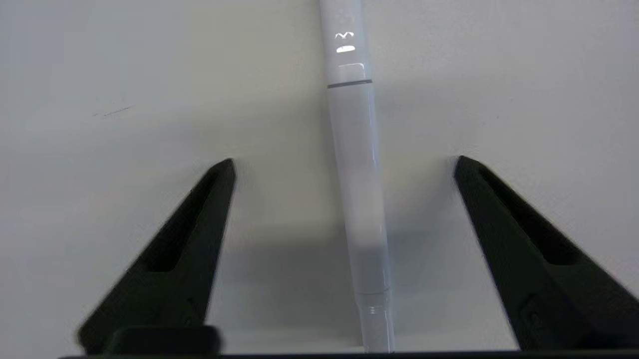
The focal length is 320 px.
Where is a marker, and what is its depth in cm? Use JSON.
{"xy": [349, 105], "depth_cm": 11.9}
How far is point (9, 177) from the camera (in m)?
0.13
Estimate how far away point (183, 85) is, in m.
0.12
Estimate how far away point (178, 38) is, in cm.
11.9
